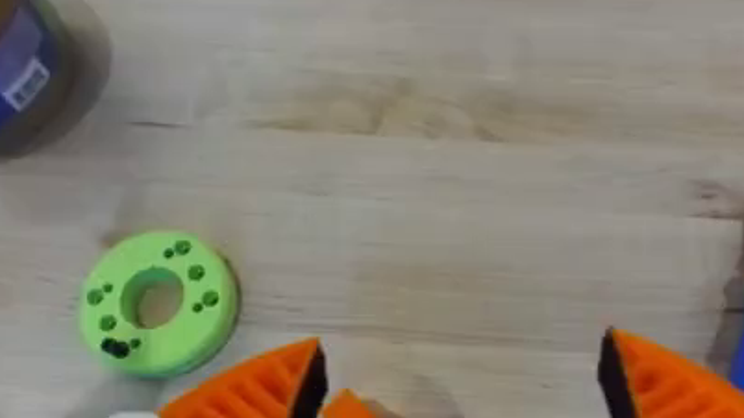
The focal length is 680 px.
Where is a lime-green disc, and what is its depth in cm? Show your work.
Location: (158, 258)
Edges: (103, 360), (212, 252)
Size in the image = sqrt((212 - 103)^2 + (360 - 252)^2) = 153 px
Physical size ≈ 8.7 cm
Depth = focal length * physical size / size in the image = 680 * 8.7 / 153 = 38.7 cm
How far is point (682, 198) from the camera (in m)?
0.426
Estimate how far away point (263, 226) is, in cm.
43.0
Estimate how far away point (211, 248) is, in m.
0.426
